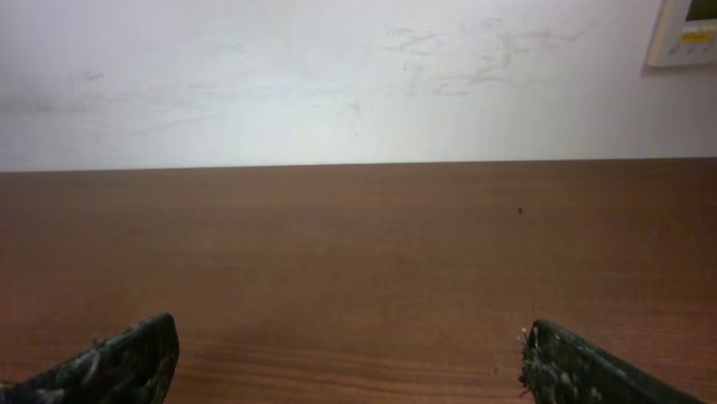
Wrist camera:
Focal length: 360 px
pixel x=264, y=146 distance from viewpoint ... 648 mm
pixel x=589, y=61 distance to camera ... 518 mm
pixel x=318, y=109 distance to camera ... 604 mm
